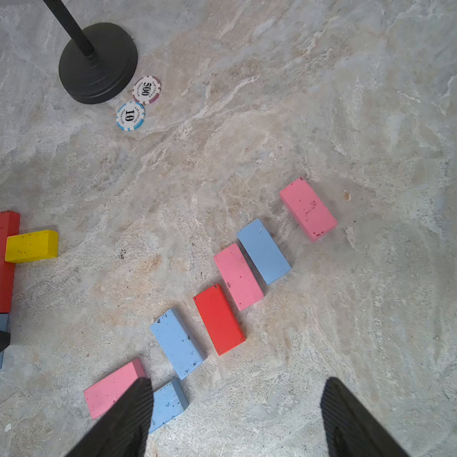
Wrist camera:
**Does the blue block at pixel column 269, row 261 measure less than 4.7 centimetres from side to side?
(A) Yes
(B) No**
A

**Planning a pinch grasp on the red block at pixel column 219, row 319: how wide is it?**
3.0 centimetres

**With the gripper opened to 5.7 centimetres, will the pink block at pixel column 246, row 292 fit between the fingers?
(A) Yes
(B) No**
A

